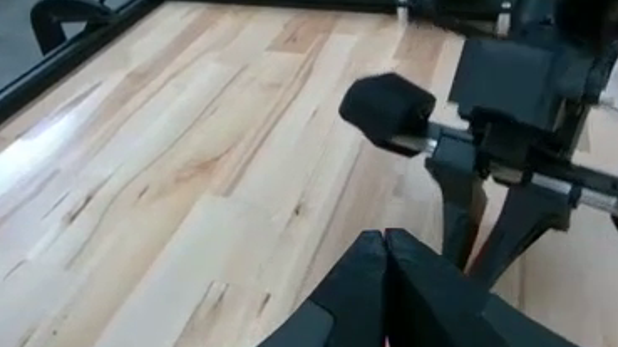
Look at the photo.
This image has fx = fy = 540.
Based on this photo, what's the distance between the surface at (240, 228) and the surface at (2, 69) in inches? roughly 97.4 in
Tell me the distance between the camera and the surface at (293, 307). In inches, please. I'd say 12.3 in.
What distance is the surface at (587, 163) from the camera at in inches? 15.1 in, roughly.
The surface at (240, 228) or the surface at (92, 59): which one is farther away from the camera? Probably the surface at (92, 59).
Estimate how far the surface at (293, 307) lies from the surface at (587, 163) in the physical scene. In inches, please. Straight line: 9.3 in.
